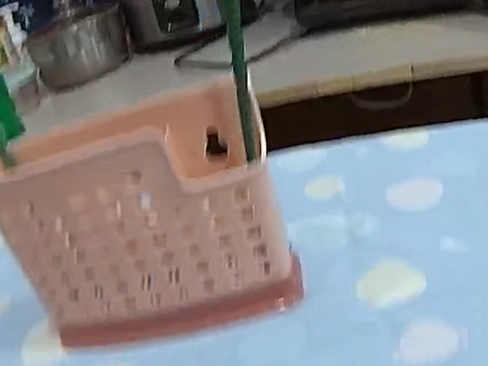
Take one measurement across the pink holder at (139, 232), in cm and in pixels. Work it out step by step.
True size ≈ 15.7 cm
Edges: (104, 116), (169, 334)
Apparent size = √((169 − 104)² + (334 − 116)²) = 227 px
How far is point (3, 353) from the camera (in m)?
0.421
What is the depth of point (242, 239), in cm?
35.4
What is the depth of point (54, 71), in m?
0.897
